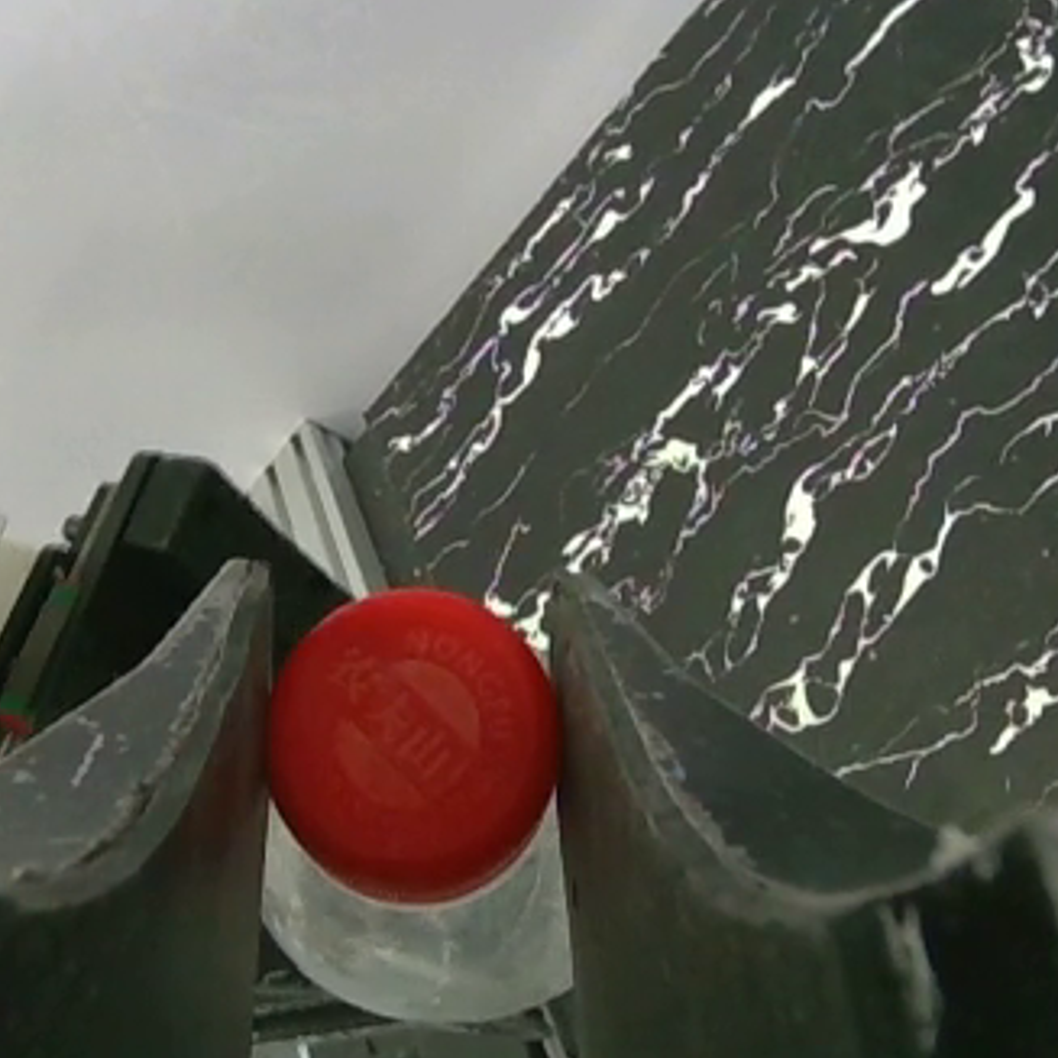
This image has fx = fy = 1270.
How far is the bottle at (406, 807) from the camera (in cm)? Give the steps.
Real span ≈ 2.7 cm
Endpoints: (274, 815), (552, 800)
Apparent span = √((552 − 274)² + (815 − 800)²) = 278 px
Distance from the camera = focal length × real span / apparent span = 1270 × 2.7 / 278 = 12.3 cm
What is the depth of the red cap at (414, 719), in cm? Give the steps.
Real span ≈ 3.0 cm
Endpoints: (414, 590), (414, 901)
Apparent span = 901 − 590 = 311 px
Distance from the camera = focal length × real span / apparent span = 1270 × 3.0 / 311 = 12.3 cm
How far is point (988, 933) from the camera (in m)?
0.04
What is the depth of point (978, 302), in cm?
48.8
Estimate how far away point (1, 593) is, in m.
0.24
